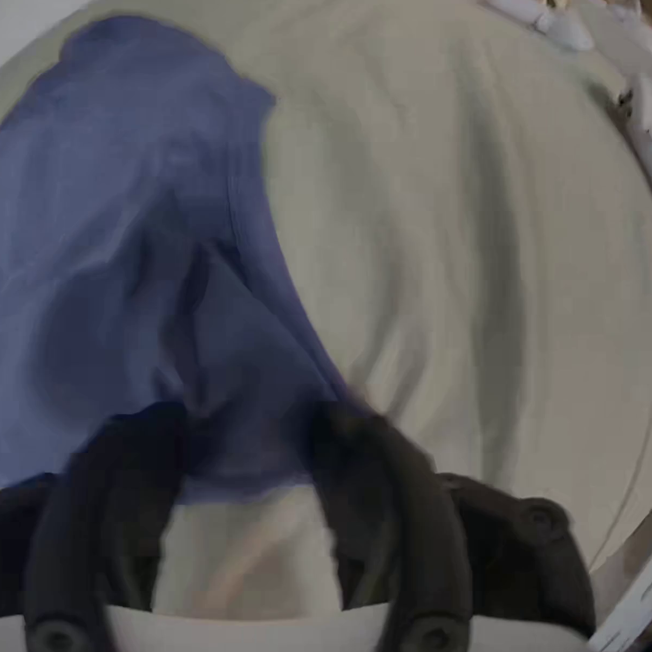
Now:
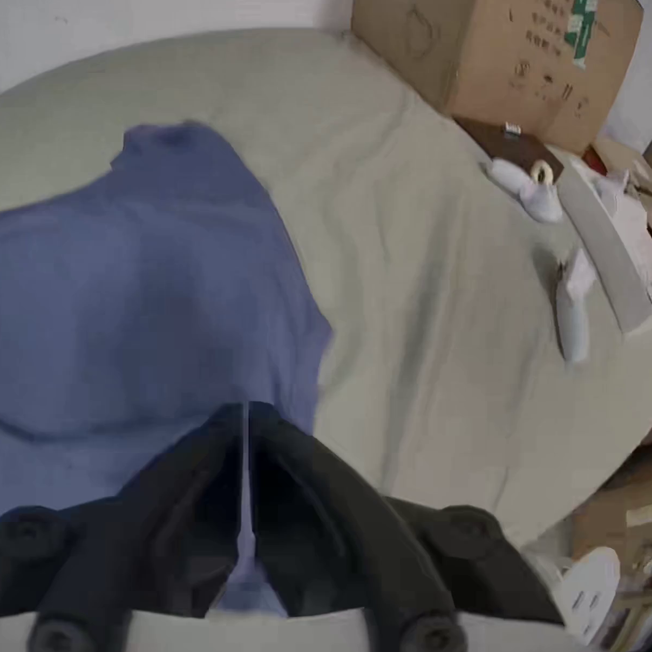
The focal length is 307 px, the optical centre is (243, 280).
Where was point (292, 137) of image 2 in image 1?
[223, 21]
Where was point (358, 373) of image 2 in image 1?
[412, 309]
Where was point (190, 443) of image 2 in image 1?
on the gripper
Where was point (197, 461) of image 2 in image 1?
on the gripper
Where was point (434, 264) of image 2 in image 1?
[474, 105]
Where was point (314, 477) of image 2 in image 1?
on the gripper
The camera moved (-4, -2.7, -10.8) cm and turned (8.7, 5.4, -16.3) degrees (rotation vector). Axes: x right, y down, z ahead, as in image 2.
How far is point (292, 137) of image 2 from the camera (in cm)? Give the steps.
Match in image 1: (223, 21)
Lens distortion: too large to triangulate
Depth by eye ≈ 37.3 cm
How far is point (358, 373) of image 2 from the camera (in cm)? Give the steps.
Match in image 1: (412, 309)
Lens distortion: too large to triangulate
Depth by eye ≈ 21.5 cm
